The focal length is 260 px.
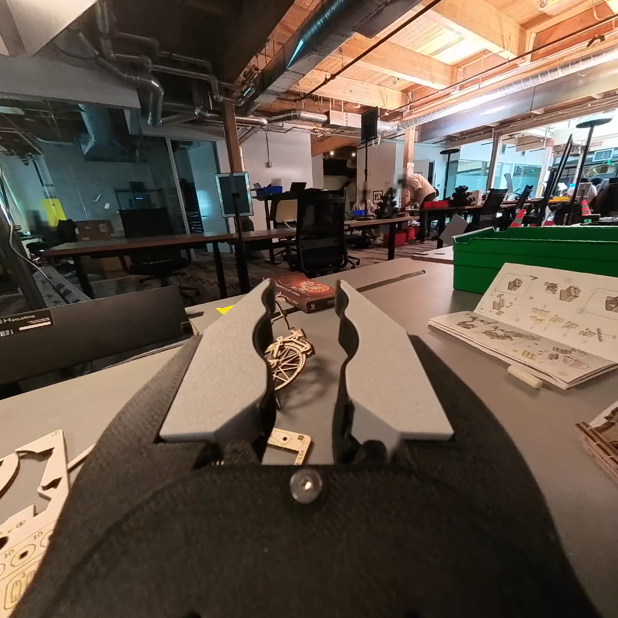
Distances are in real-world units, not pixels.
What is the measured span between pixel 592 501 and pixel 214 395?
8.64 inches

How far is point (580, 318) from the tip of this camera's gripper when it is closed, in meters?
0.342

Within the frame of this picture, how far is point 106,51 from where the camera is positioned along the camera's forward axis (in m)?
3.104

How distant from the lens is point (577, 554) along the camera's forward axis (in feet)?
0.415

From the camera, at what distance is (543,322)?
323 millimetres

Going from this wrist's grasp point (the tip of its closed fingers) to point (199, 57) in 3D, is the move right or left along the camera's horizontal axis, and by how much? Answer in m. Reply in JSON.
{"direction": "left", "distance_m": 1.663}

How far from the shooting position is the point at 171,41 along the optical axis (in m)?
3.574

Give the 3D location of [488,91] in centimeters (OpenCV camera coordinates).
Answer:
(336.0, -407.1, 485.4)

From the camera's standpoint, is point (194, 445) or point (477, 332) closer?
point (194, 445)

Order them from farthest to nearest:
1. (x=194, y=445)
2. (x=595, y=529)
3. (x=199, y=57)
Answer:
1. (x=199, y=57)
2. (x=595, y=529)
3. (x=194, y=445)

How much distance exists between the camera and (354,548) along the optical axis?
0.139 ft

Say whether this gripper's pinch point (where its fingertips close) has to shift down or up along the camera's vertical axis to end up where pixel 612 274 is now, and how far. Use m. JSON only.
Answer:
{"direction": "up", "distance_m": 0.032}

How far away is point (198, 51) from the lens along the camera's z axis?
3.839m

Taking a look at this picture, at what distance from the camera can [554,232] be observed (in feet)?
1.708

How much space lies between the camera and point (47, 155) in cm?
435.0

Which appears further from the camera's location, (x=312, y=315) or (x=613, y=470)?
(x=312, y=315)

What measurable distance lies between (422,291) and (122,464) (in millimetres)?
545

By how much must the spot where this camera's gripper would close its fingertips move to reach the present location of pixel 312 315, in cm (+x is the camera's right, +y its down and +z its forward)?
(0.6, 2.6, 28.8)

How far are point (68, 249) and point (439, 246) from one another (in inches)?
189.76

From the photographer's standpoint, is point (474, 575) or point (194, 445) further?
point (194, 445)

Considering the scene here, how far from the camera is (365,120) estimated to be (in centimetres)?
310.0

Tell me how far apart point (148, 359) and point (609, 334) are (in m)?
0.526

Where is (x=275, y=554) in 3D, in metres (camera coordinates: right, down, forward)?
(-0.005, 0.040, 0.042)

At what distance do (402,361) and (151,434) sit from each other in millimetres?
72

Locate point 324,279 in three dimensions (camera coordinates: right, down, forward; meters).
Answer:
(0.039, -0.074, 0.659)

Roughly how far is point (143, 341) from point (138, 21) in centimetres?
486.4

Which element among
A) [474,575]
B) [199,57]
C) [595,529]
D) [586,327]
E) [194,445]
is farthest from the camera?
[199,57]
